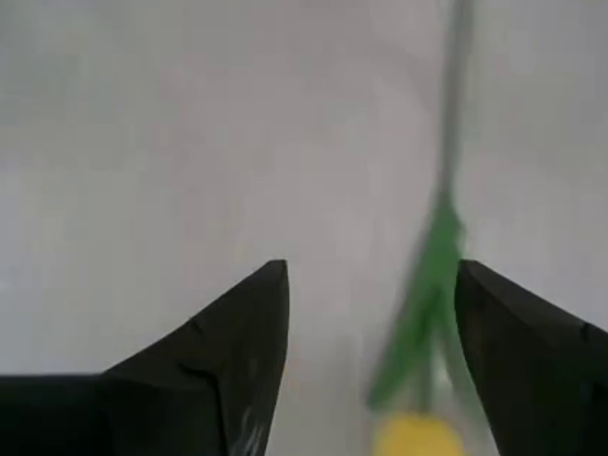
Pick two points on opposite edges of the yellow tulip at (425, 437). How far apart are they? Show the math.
Physical size: about 3.2 cm
Endpoints: (376, 437), (459, 437)
Apparent size = 459 - 376 = 83 px
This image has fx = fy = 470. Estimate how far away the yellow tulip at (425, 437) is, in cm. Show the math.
Depth = focal length * physical size / apparent size = 470 * 3.2 / 83 = 18.1 cm
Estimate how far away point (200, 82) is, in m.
0.258
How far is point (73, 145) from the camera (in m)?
0.247
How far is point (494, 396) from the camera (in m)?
0.084
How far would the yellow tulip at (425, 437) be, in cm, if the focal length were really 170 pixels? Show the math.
Depth = focal length * physical size / apparent size = 170 * 3.2 / 83 = 6.6 cm
